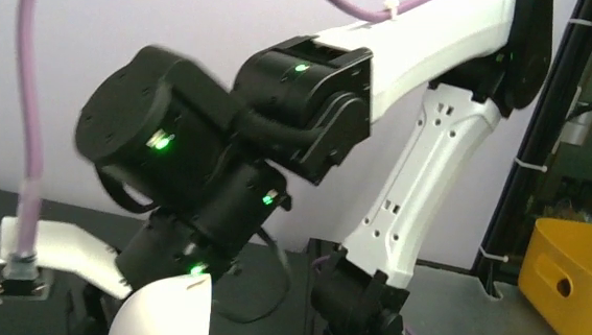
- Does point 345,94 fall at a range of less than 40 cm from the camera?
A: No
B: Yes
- B
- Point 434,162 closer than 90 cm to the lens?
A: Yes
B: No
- A
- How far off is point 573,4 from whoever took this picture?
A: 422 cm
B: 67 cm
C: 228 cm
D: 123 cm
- B
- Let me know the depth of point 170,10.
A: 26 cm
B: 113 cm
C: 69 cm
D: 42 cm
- C
